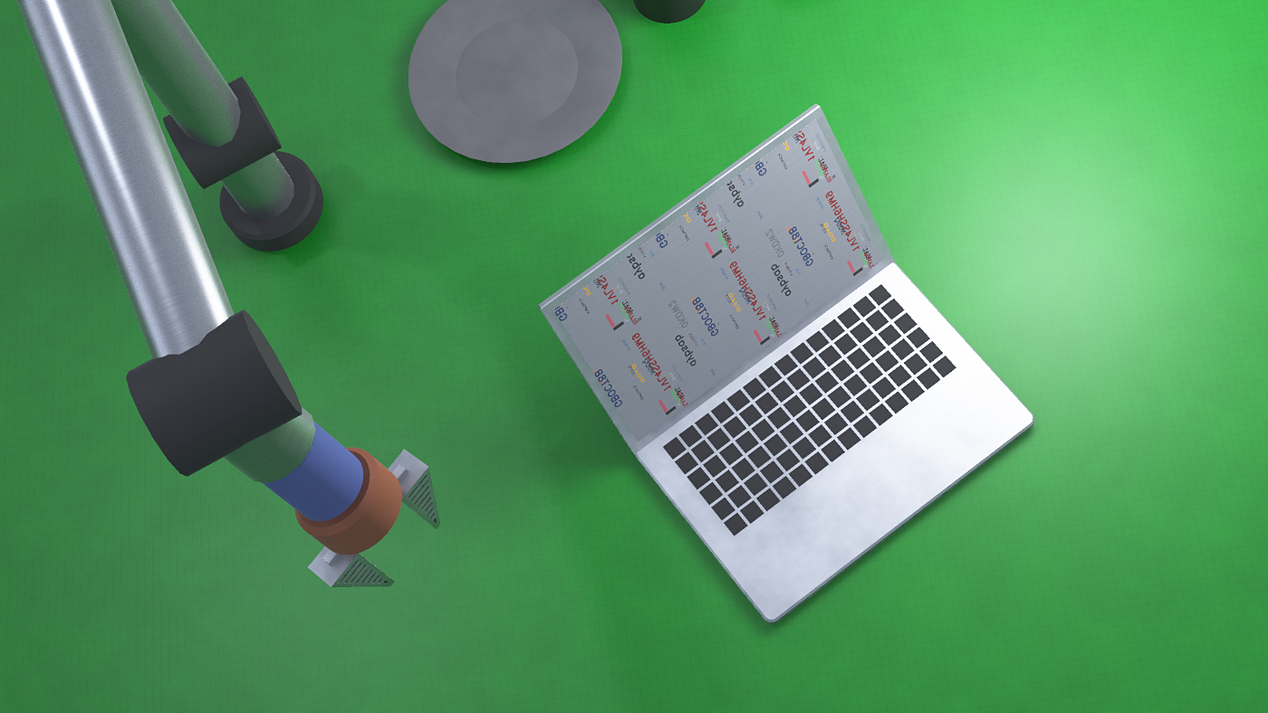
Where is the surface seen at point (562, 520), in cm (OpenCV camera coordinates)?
(-6.7, 15.5, 171.7)

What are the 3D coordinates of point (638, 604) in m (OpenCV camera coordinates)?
(0.005, 0.229, 1.677)

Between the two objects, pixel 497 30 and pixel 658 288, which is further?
pixel 497 30

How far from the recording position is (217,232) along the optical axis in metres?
1.880

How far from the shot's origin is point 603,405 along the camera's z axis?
5.515 ft

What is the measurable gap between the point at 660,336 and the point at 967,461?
1.000ft

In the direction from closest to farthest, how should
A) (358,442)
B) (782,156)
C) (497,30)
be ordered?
(782,156) → (358,442) → (497,30)

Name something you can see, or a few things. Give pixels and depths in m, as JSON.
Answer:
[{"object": "laptop", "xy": [782, 369], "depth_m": 1.729}]

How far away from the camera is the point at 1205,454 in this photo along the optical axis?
1658mm

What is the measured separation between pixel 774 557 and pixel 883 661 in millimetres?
135

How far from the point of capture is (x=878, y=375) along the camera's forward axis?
1.714 meters

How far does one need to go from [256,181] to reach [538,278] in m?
0.290

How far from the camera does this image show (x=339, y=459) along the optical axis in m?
1.241

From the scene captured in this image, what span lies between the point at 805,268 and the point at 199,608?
0.660 meters

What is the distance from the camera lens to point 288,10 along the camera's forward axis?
197.0 cm

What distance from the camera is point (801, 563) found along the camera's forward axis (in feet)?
5.443

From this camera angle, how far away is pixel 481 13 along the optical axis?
192.4cm

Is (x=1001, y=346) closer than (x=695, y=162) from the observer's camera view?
Yes
